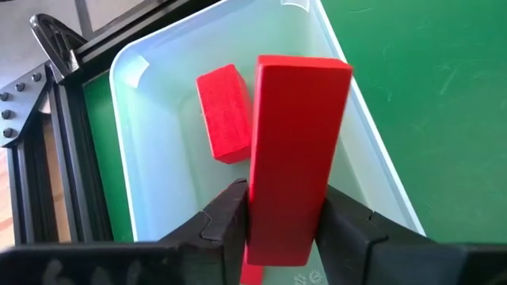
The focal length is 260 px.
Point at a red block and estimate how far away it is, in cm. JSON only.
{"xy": [302, 84], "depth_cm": 6.8}
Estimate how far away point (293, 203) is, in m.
0.08
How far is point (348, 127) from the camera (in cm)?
17.4
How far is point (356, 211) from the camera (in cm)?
7.4
